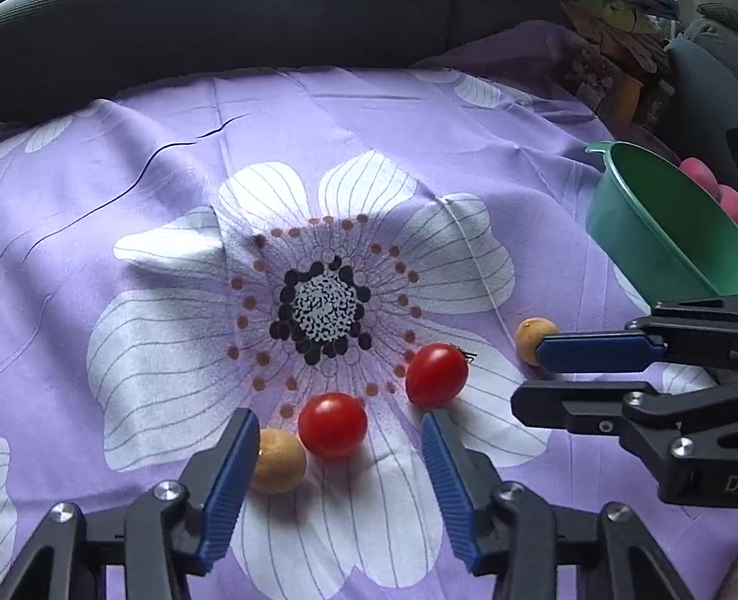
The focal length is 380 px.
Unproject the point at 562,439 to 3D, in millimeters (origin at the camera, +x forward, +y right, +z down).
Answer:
(166, 100, 69)

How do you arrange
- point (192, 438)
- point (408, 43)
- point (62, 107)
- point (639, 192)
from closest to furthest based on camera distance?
point (192, 438)
point (639, 192)
point (62, 107)
point (408, 43)

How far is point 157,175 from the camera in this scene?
8.82 inches

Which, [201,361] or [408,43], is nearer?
[201,361]

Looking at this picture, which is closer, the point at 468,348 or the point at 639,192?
the point at 468,348

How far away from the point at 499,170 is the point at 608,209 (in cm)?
11.0

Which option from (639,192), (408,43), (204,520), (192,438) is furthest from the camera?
(408,43)

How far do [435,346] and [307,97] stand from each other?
29.7cm

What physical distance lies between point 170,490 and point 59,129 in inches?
16.60

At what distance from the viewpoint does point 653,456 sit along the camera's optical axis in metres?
0.08

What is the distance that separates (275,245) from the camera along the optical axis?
0.18 meters

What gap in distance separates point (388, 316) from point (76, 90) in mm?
480

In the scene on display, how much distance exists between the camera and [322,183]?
0.23 meters

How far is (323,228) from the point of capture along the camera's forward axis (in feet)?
0.62

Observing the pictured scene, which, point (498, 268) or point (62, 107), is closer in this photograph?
point (498, 268)

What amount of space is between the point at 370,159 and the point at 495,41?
0.44m

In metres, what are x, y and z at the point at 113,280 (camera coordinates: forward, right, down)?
(0.149, -0.119, -0.011)

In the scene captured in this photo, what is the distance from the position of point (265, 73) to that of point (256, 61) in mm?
50

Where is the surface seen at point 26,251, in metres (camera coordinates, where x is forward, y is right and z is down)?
(0.169, -0.220, -0.037)

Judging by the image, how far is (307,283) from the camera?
17.8 centimetres

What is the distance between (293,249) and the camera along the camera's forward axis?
0.594ft

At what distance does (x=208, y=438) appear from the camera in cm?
13.3

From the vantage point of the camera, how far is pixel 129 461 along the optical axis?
0.11 meters
